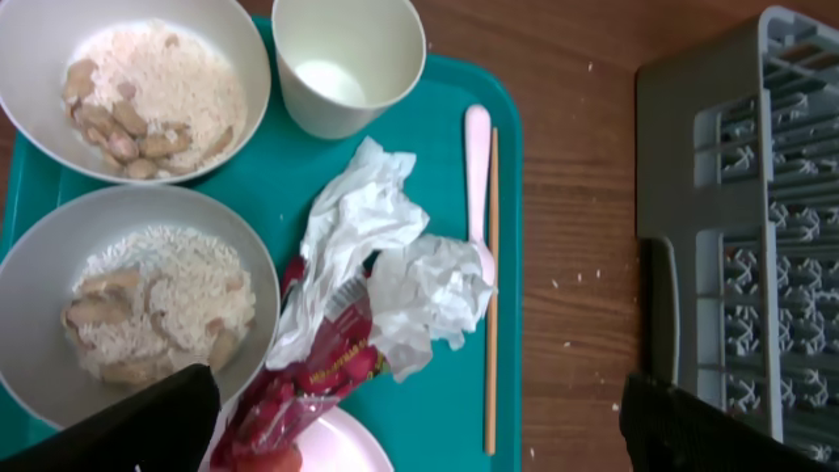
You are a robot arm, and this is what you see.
How distant is the crinkled red wrapper at (290, 395) from the gripper fingertips?
A: 14.4 cm
B: 50.5 cm
C: 26.9 cm
A
Which direction, left or right, aligns the end effector with the small white cup at (350, 41)?
A: right
B: left
B
Relative to the TCP, is the thin wooden stick at (490, 401) off to the right?
A: No
B: Yes
B
gripper cam: up or down to line up with the small white cup at (350, 41)?
A: down
B: up
B
